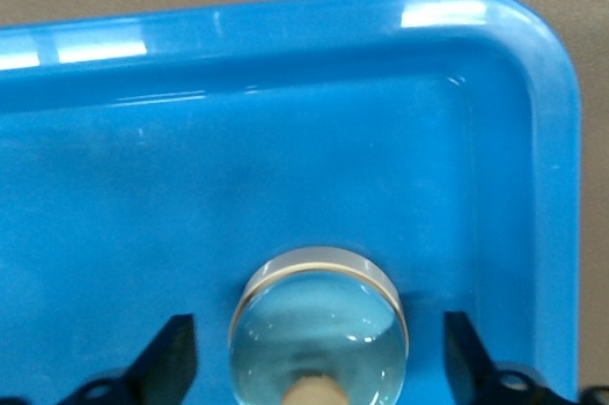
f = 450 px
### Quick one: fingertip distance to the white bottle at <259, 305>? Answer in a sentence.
No white bottle in view, so I can't say.

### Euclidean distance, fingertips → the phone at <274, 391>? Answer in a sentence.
I'd need a view that shows the phone, and this one doesn't.

